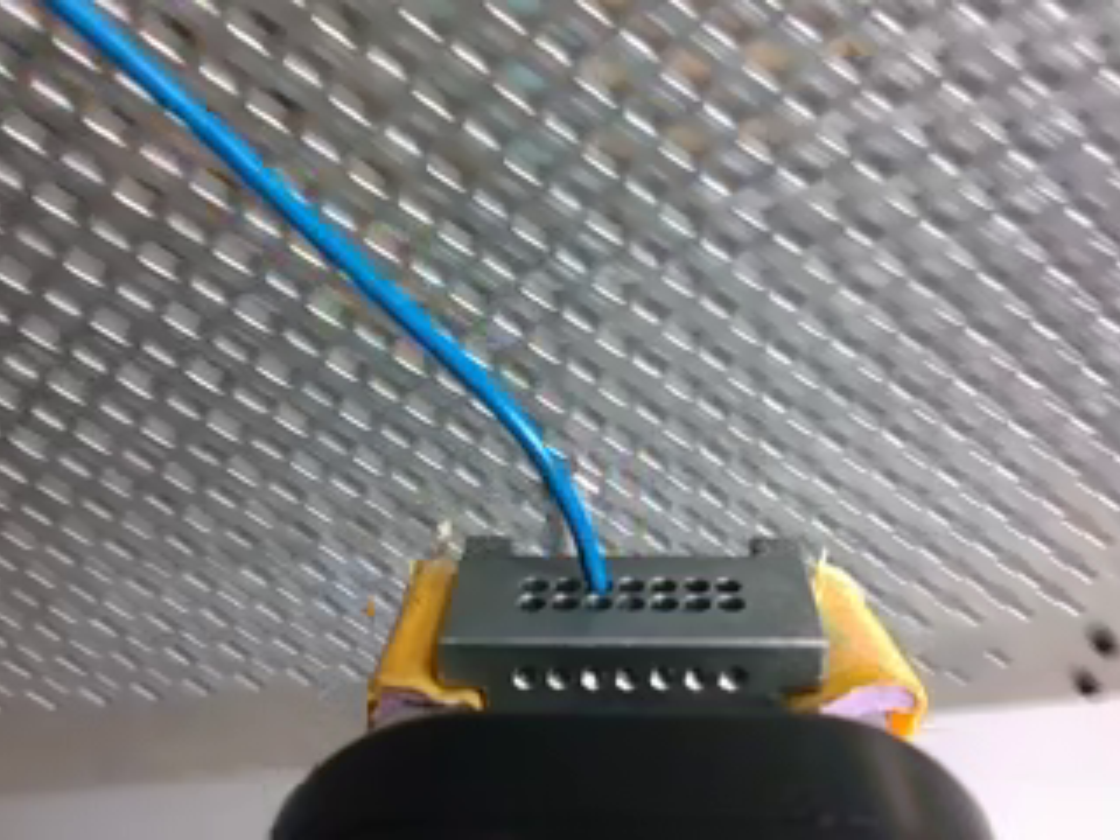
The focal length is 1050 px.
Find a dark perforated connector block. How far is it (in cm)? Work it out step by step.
Location: (701, 631)
Edge pixels: (446, 624), (820, 624)
Apparent span = 820 - 446 = 374 px
True span ≈ 4.0 cm
Depth = focal length × true span / apparent span = 1050 × 4.0 / 374 = 11.2 cm
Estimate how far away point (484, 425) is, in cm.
33.3
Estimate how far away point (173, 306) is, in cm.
29.6
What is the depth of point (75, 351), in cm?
30.4
